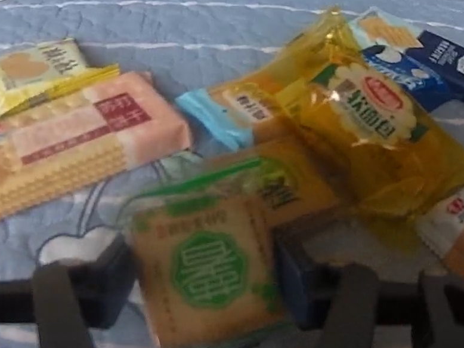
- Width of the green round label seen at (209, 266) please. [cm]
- 2.2 cm.
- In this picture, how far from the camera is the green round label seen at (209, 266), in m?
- 0.125 m.
